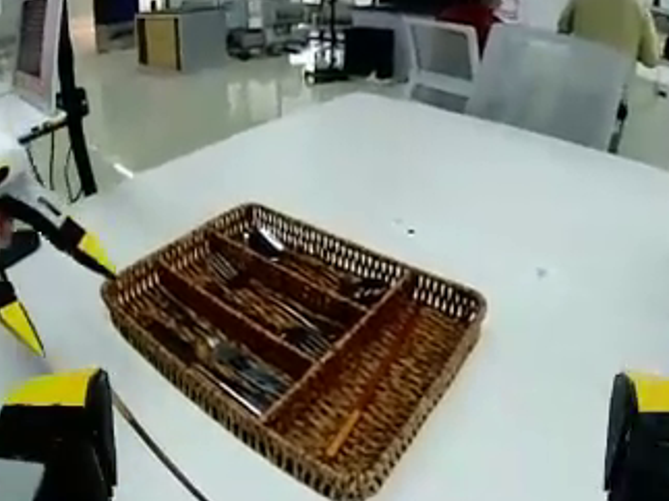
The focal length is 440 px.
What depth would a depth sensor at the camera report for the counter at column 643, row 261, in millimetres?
That's 553 millimeters.
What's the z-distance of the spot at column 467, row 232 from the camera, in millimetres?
633 millimeters.
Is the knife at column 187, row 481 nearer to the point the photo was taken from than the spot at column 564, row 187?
Yes
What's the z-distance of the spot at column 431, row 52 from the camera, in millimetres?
2091 millimeters, roughly.
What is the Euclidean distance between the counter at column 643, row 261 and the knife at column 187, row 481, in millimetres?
approx 661 millimeters
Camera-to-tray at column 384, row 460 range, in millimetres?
It's roughly 295 millimeters from the lens.
